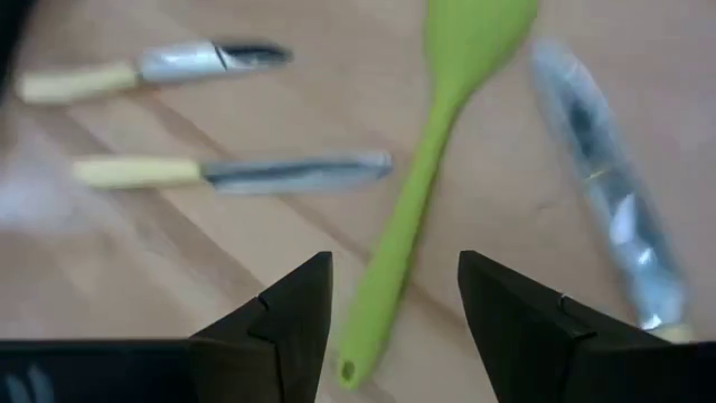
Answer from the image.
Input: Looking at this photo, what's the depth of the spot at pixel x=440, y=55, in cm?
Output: About 15.2 centimetres.
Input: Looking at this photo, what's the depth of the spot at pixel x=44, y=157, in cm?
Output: Somewhere near 25.7 centimetres.
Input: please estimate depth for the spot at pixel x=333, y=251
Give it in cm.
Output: Somewhere near 17.1 centimetres.
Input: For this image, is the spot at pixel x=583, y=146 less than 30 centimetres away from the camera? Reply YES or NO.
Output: YES
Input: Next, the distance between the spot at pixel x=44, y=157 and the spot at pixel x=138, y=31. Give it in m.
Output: ~0.118 metres
